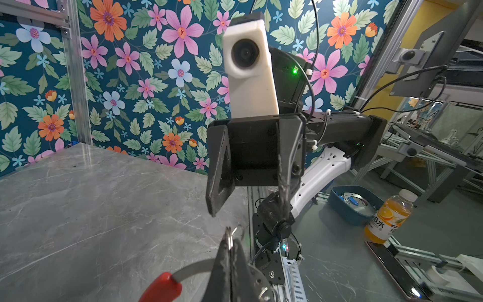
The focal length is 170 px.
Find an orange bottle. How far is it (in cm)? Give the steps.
Location: (393, 213)
Opposite edges: (370, 240), (411, 192)
Size in the image = √((411 - 370)² + (240 - 192)²) = 63 px
Real size ≈ 20.2 cm
Depth = focal length × real size / size in the image = 170 × 20.2 / 63 = 54.5 cm
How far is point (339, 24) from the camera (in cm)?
52.6
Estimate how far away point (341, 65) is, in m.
0.571
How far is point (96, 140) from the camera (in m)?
0.741
